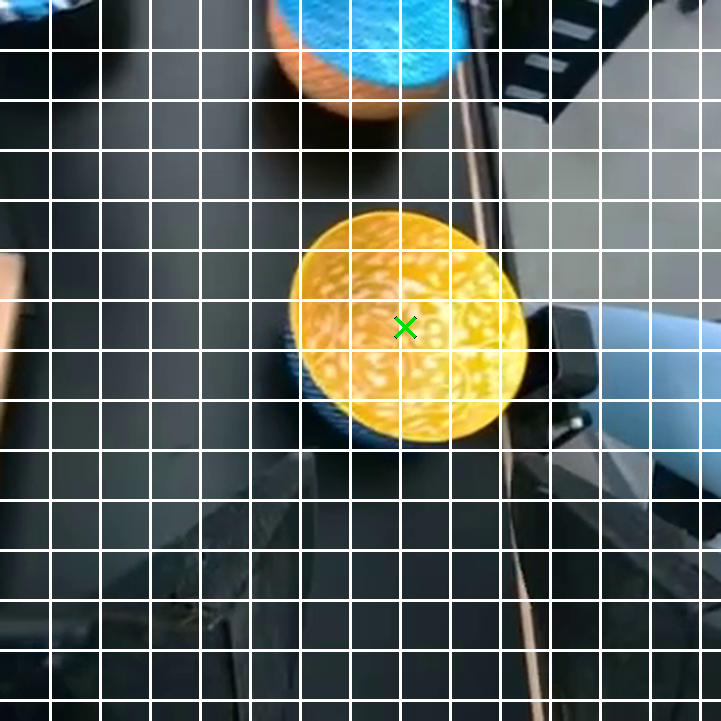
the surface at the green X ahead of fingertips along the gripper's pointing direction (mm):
250
